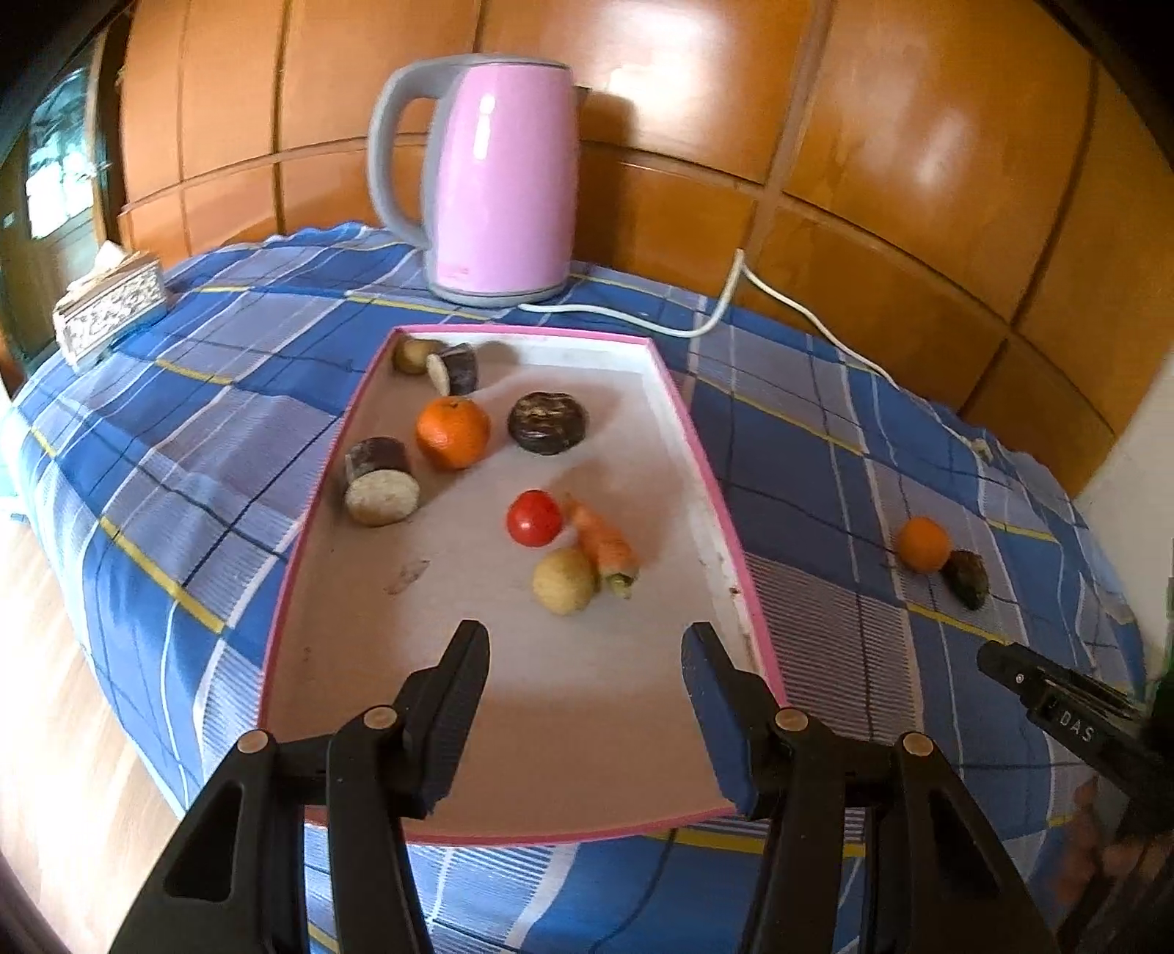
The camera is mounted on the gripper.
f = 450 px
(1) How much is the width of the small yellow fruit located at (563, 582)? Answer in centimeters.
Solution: I'd estimate 2.6 cm.
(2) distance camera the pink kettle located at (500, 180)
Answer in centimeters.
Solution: Looks like 29.1 cm.
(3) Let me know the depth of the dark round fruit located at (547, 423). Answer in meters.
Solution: About 0.237 m from the camera.
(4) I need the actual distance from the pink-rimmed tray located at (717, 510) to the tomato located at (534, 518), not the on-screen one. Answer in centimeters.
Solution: ~8.5 cm
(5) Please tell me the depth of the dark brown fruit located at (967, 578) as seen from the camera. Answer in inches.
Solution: Its depth is about 9.2 in.
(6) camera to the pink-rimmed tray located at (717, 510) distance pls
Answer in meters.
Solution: Looks like 0.206 m.
